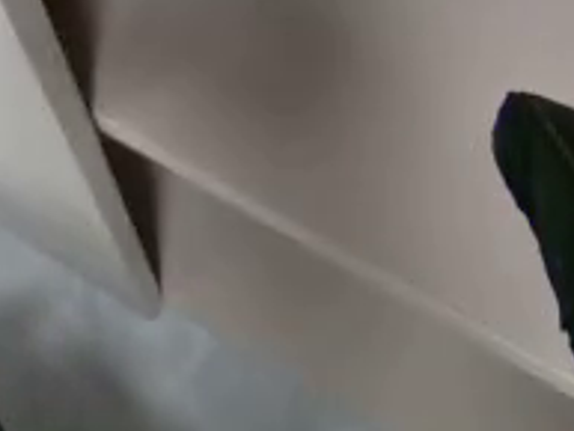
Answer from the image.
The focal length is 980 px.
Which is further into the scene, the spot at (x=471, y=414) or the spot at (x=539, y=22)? The spot at (x=471, y=414)
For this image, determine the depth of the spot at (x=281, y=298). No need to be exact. About 0.66 meters
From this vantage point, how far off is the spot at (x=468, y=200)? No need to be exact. About 0.42 meters
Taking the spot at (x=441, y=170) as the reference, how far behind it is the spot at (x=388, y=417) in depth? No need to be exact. About 0.22 meters
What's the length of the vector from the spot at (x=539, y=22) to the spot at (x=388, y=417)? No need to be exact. About 0.30 meters
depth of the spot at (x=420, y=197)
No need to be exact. About 0.42 meters
